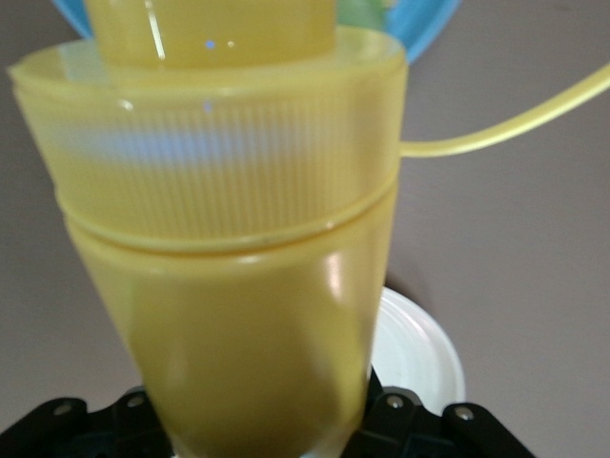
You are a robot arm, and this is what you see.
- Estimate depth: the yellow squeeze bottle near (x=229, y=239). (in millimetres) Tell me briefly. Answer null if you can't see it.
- The camera sees the yellow squeeze bottle near (x=229, y=239) at a depth of 65mm.
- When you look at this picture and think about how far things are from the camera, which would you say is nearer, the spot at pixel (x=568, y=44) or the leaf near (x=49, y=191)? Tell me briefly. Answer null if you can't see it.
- null
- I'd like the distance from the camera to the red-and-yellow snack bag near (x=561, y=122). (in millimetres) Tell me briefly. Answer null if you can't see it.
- null
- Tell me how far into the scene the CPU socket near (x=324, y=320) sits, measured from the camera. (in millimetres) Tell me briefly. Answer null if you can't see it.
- null
